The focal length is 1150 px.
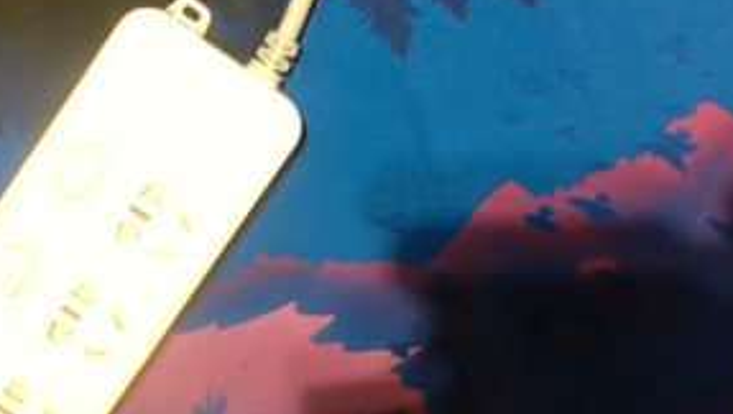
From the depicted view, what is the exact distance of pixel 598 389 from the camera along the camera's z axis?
1.429ft

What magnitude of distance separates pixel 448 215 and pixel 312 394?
3.31 inches

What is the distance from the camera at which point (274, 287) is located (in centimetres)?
42.5

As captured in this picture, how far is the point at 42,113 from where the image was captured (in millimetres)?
412

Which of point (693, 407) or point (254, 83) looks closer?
point (254, 83)

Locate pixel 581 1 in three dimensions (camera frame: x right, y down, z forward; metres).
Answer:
(0.076, -0.073, 0.417)

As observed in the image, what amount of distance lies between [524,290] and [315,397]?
0.288 feet

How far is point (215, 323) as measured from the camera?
1.398 ft

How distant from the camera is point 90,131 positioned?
398mm

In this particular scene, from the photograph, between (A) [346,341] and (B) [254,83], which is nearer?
(B) [254,83]

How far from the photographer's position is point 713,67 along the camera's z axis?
423mm

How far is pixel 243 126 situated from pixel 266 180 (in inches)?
0.83

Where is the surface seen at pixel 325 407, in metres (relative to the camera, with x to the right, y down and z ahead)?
(-0.015, 0.075, 0.432)

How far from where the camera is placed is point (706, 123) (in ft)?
1.394

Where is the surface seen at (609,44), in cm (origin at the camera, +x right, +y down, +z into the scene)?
(8.7, -5.8, 41.9)

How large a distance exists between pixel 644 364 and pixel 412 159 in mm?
117

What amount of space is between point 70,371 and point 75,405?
1.3cm

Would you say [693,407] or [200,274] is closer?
[200,274]

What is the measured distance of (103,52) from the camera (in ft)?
1.294

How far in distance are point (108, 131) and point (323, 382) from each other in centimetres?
12.2

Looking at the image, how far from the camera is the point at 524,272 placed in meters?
0.428
